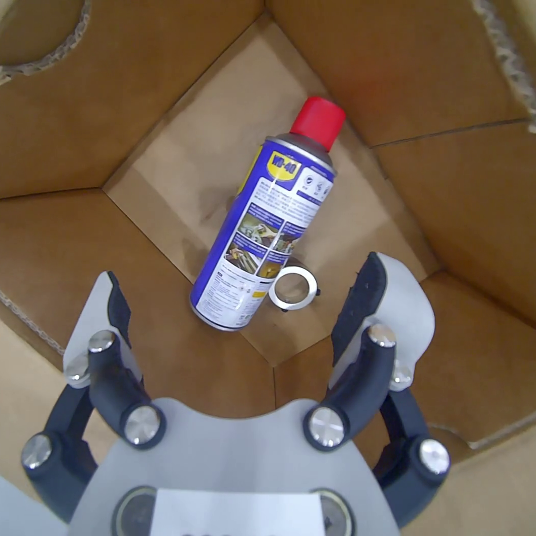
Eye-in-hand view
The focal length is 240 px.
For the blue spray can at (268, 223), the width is 6.0 cm.
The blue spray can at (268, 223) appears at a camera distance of 17.8 cm.
